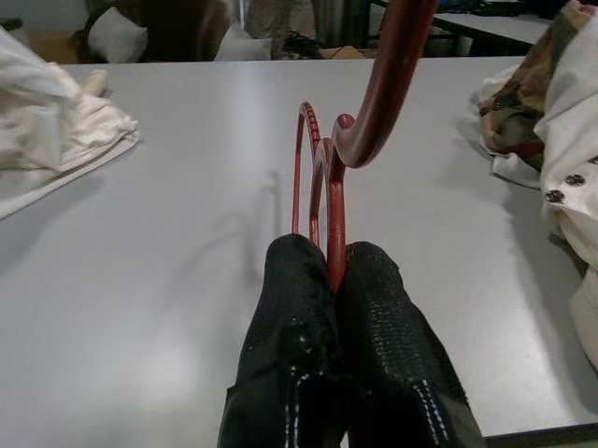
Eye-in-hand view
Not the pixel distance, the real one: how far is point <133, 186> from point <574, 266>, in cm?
Around 34.1 cm.

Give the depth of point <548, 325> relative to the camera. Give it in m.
About 0.207 m.

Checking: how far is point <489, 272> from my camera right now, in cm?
Close to 24.2 cm.

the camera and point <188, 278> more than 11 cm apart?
Yes

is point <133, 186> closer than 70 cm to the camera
Yes

